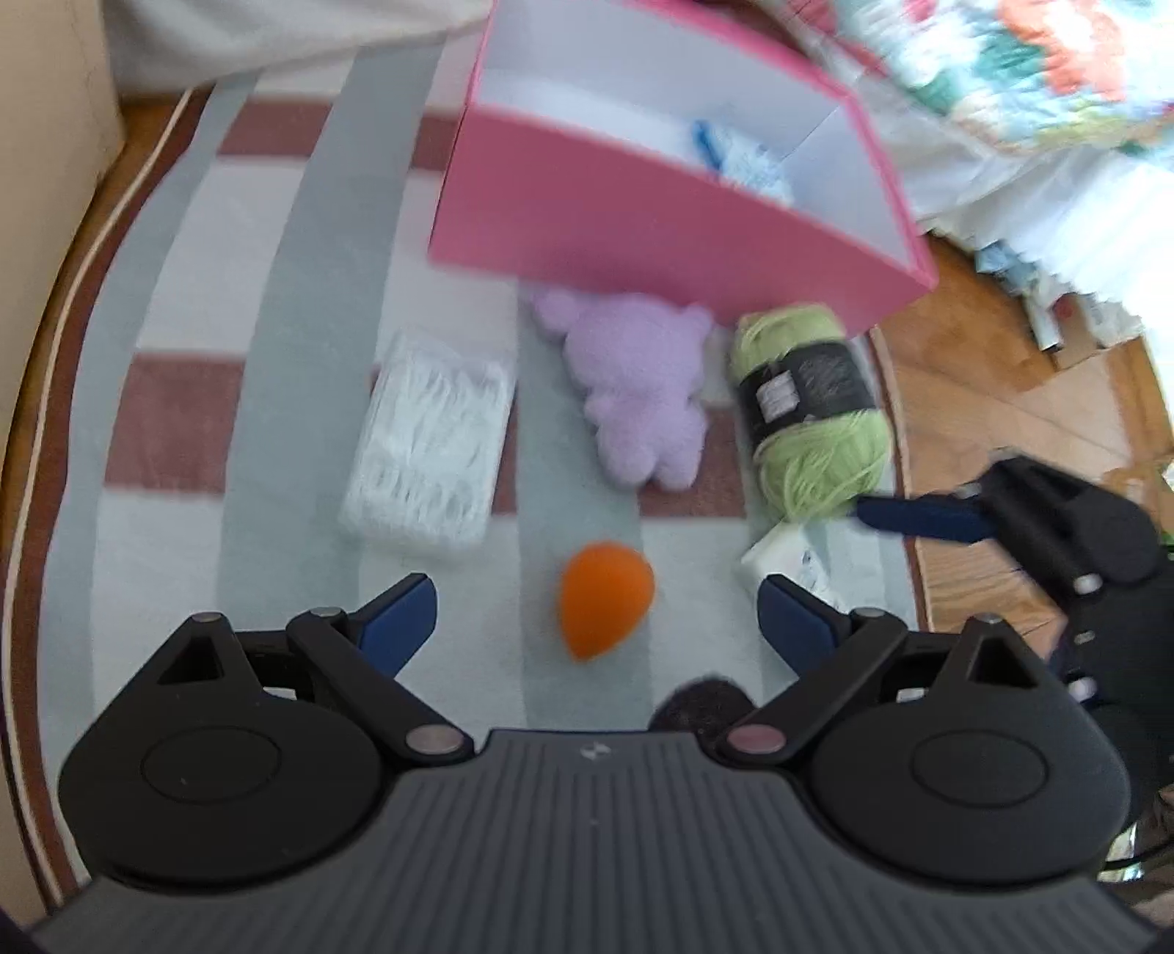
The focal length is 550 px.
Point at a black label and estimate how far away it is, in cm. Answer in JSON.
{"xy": [811, 411], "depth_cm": 26.6}
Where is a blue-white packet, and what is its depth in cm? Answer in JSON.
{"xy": [748, 165], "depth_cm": 37.2}
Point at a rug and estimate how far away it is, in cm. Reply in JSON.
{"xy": [243, 368], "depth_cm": 21.7}
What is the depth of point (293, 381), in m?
0.226
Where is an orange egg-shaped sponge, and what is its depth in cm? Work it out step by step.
Pixel: (606, 598)
Edge pixels: (556, 601), (654, 601)
Size in pixels = 654 − 556 = 98 px
Actual size ≈ 4.3 cm
Depth = focal length × actual size ÷ size in pixels = 550 × 4.3 ÷ 98 = 24.1 cm
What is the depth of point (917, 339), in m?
0.465
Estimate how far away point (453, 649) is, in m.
0.219
